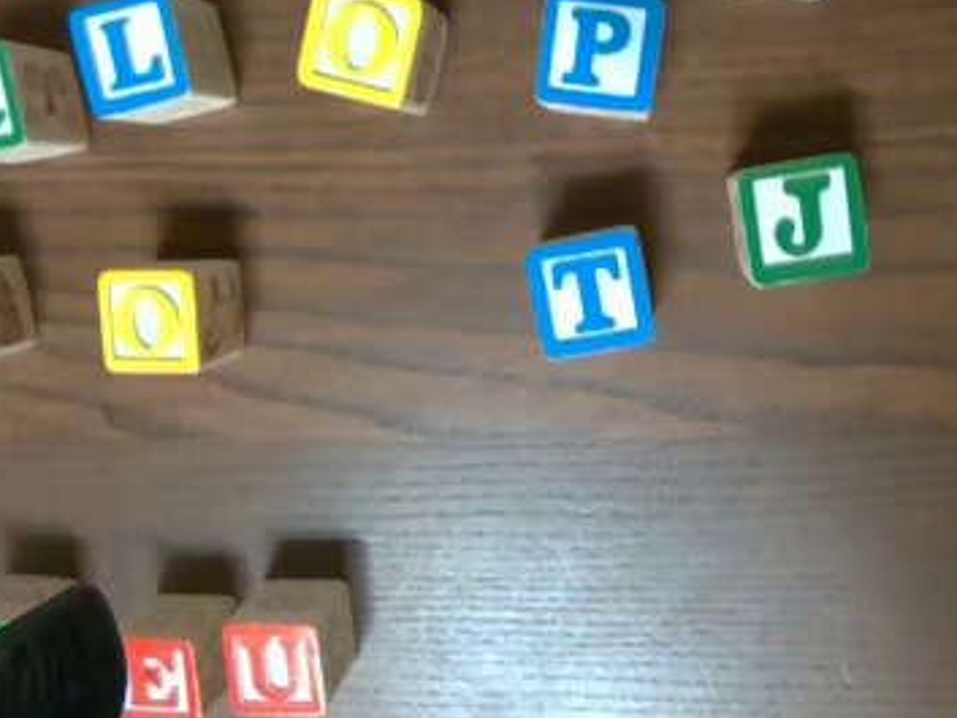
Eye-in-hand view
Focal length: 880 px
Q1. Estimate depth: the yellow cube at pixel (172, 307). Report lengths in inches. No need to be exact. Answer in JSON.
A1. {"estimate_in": 10}

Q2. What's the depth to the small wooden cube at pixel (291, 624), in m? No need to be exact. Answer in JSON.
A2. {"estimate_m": 0.26}

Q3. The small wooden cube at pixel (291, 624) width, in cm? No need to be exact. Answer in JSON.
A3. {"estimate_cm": 4}

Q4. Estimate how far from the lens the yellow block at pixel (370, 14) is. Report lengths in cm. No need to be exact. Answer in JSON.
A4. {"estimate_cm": 23}

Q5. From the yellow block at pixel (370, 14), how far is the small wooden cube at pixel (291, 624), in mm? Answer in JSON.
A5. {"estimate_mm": 177}

